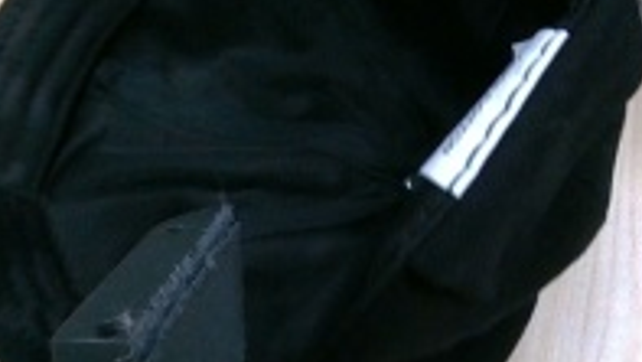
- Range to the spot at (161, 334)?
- About 2.9 in.
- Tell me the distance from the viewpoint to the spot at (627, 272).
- About 8.3 in.
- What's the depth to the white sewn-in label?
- About 4.9 in.
